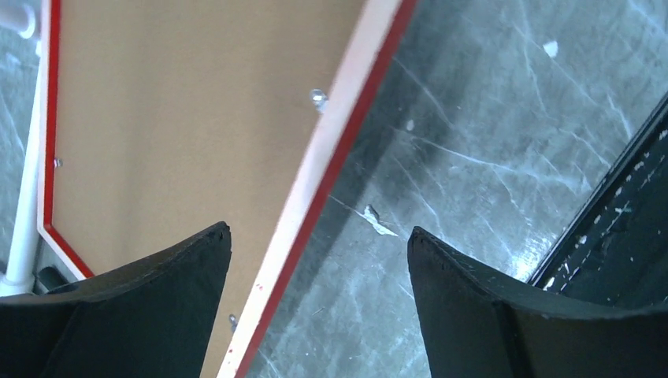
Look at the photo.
Need to know the nearer one: the surface at <429, 272> or the surface at <658, 239>.
Between the surface at <658, 239> and the surface at <429, 272>, the nearer to the camera turns out to be the surface at <429, 272>.
If you measured straight from the surface at <353, 179> to the surface at <438, 313> with a ruler, what would you get?
The surface at <353, 179> and the surface at <438, 313> are 19.2 centimetres apart.
Compare the depth of the surface at <438, 313> and the surface at <423, 133>; which is closer to the camera?
Of the surface at <438, 313> and the surface at <423, 133>, the camera is closer to the surface at <438, 313>.
How far away from the viewer does the surface at <658, 223> sit?
The estimated depth of the surface at <658, 223> from the camera is 22.0 centimetres.
For this image, determine the depth of the surface at <480, 229>.
From where the picture was taken, the surface at <480, 229> is about 26.0 centimetres away.
